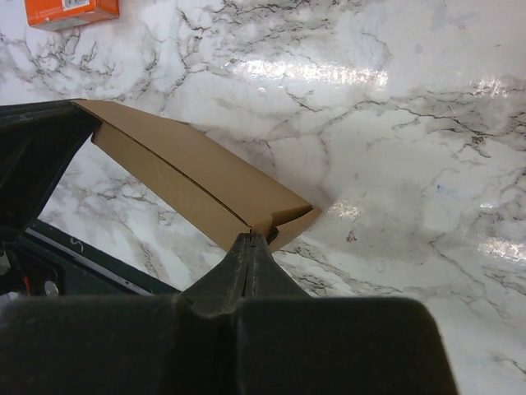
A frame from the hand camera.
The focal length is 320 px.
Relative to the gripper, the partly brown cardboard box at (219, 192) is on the left.
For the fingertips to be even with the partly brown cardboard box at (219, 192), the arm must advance 2.9 cm.
